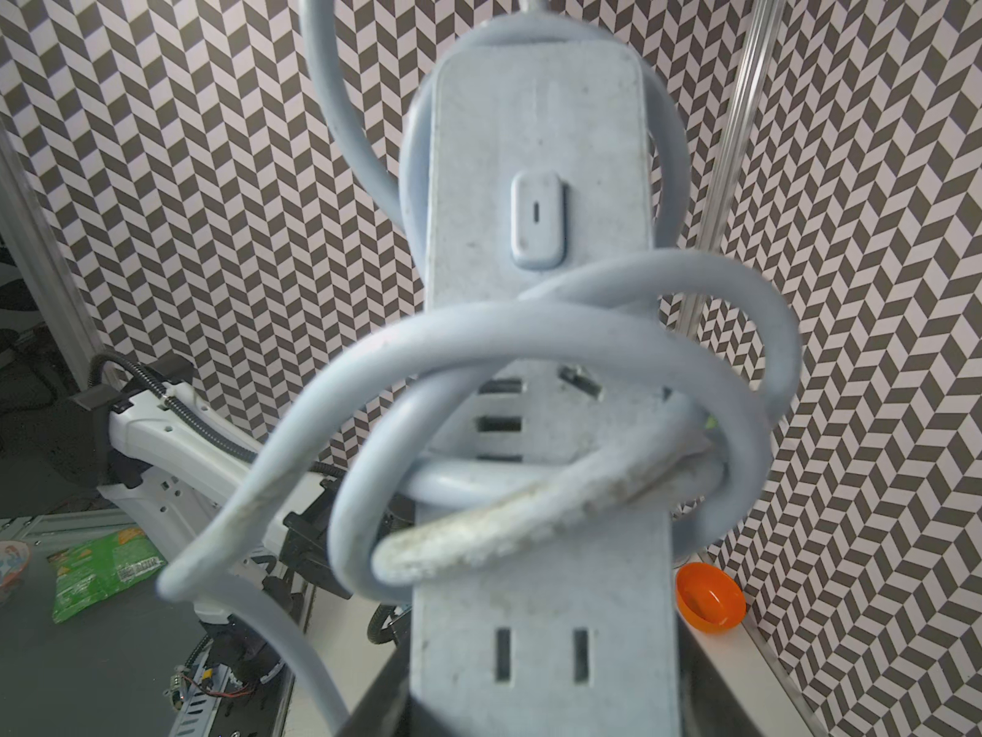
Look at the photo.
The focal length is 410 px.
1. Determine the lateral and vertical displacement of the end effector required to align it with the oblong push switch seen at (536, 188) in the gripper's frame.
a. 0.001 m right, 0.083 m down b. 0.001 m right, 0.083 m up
b. 0.001 m right, 0.083 m up
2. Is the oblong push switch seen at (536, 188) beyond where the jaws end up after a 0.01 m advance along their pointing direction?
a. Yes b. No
a. Yes
